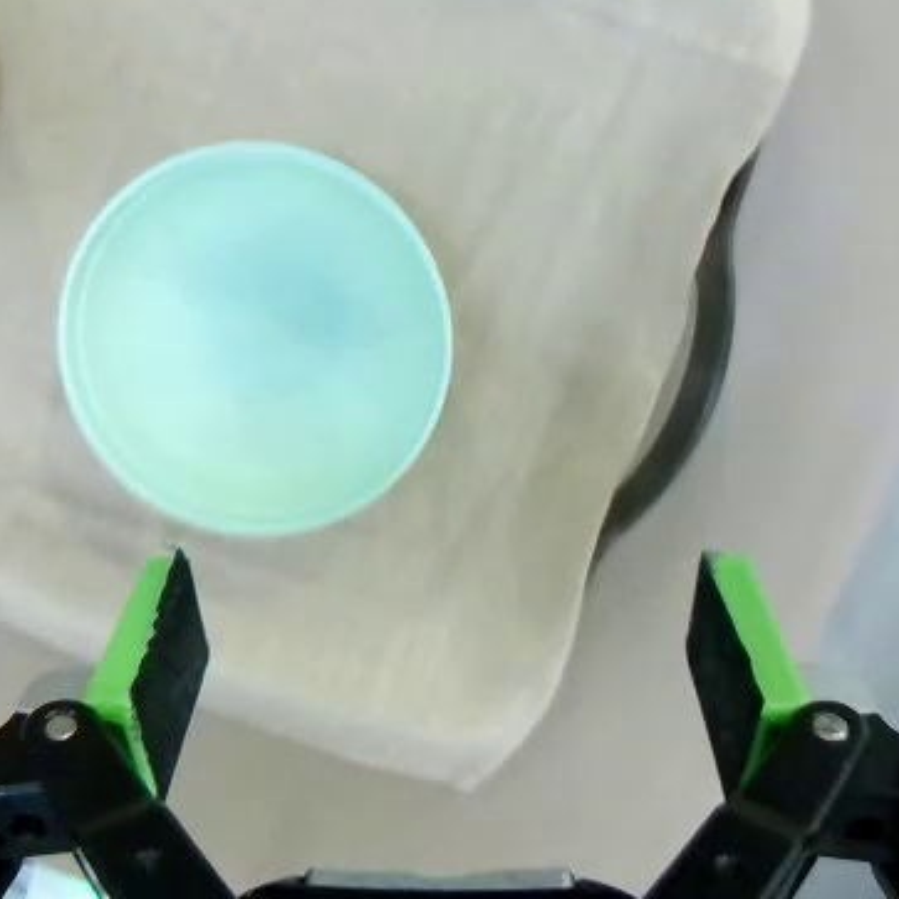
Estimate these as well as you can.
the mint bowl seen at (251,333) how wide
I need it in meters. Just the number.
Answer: 0.114
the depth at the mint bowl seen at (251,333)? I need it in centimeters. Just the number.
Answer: 27.0
